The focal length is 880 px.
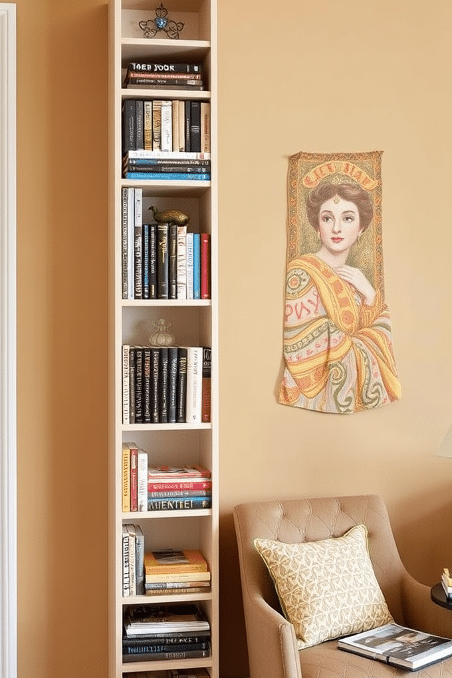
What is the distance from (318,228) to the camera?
10.1ft

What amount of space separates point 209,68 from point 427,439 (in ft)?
4.93

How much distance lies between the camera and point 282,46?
3074 mm

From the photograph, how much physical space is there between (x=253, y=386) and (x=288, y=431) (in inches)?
7.9

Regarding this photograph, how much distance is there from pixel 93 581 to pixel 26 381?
0.72m

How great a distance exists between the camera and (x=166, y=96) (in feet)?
9.18

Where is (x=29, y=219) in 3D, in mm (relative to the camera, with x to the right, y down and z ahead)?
(-654, -397, 2933)

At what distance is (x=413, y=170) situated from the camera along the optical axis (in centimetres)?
315

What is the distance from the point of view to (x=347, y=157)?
3093 millimetres

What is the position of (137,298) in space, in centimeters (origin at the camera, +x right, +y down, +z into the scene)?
(-28, -13, 278)

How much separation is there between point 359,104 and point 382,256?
54cm

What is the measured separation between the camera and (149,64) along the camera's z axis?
2.89 metres

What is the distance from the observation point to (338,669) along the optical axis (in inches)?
94.5

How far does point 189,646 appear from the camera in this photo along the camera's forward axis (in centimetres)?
278

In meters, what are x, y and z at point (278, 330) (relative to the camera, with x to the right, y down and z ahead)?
(0.18, -0.03, 3.07)

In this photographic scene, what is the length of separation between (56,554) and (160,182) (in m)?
1.29

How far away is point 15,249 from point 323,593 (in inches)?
58.1

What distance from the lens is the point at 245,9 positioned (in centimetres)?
306
